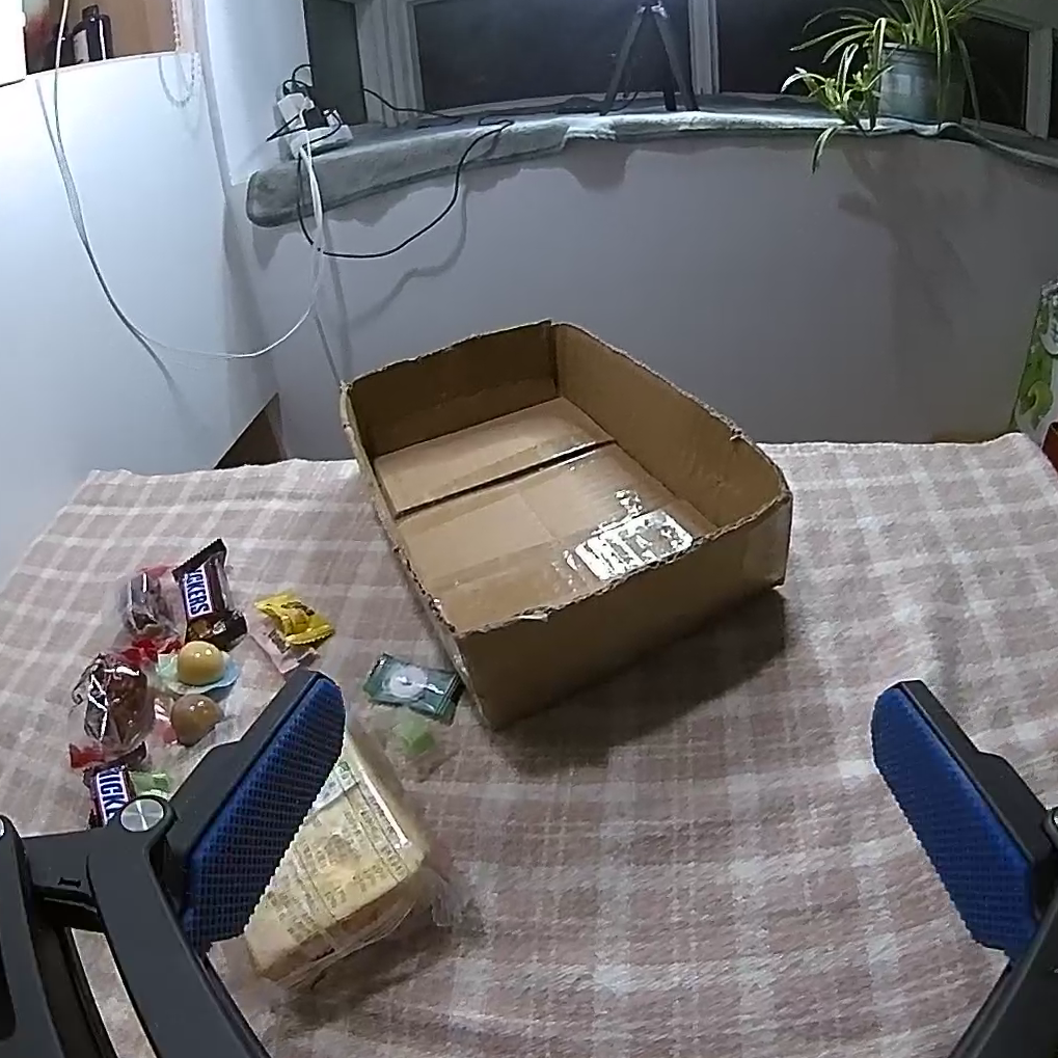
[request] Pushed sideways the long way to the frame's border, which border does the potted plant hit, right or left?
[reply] Left.
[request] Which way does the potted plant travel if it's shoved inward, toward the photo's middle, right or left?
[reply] Left.
